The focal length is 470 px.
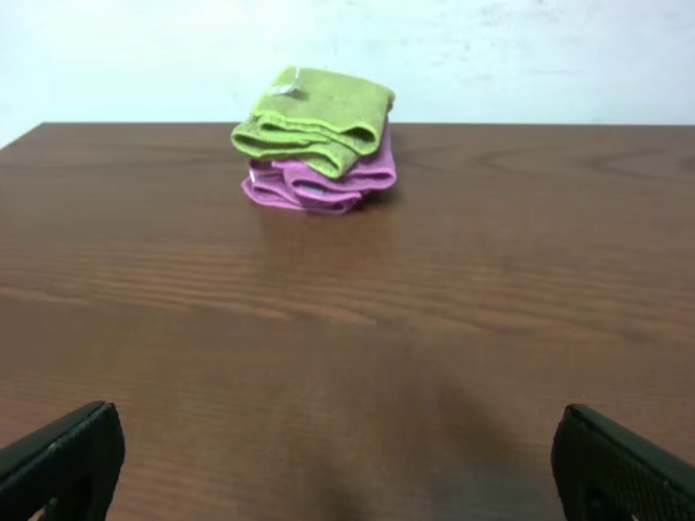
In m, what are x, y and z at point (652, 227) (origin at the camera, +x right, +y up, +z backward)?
(0.258, 0.028, -0.402)

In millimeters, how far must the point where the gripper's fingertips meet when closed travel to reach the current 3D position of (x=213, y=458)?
190

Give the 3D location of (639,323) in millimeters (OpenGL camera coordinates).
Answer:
(195, -42, -317)

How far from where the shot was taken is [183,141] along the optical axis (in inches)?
23.52

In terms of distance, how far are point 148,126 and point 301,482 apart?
558 mm

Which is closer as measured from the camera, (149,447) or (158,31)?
(149,447)

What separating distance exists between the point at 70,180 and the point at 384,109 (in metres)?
0.365

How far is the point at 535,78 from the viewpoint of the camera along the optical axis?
0.579 m

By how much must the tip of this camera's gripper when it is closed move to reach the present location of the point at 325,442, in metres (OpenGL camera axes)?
(-0.009, -0.067, -0.165)

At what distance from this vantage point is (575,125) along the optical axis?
0.572 metres

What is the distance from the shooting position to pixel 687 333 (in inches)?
12.15

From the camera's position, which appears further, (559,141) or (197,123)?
(197,123)

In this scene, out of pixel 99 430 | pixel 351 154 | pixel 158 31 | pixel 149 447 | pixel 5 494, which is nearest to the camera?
pixel 5 494

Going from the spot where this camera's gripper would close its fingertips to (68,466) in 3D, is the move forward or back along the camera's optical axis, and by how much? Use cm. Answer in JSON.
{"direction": "back", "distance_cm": 1.8}

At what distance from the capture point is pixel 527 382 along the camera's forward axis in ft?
0.935

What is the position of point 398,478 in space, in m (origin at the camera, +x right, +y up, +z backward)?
(0.026, -0.113, -0.242)

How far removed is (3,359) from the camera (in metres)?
0.317

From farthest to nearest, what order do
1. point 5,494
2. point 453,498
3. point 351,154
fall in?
point 351,154, point 453,498, point 5,494

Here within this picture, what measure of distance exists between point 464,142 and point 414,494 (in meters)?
0.418

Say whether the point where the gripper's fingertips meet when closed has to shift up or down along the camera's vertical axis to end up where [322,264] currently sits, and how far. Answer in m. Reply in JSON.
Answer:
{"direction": "up", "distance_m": 0.031}

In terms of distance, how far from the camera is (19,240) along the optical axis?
0.433 m

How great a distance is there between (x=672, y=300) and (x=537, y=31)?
36.6 centimetres

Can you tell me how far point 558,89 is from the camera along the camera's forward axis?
581mm

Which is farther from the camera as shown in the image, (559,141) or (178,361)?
(559,141)

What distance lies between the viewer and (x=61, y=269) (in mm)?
396

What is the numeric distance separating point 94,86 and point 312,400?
61.4 cm

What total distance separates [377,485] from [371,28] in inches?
20.56
